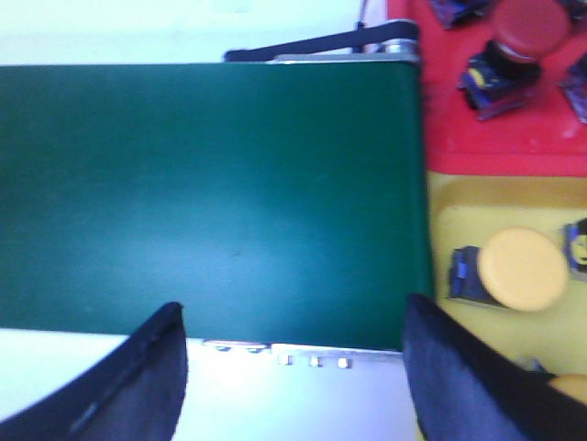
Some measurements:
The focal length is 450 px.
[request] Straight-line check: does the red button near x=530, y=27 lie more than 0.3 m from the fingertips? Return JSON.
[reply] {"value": false}
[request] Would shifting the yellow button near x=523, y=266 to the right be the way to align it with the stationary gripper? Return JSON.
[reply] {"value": false}
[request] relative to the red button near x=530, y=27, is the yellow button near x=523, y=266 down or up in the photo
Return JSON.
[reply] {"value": "down"}
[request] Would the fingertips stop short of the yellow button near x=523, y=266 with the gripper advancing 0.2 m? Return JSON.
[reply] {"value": false}
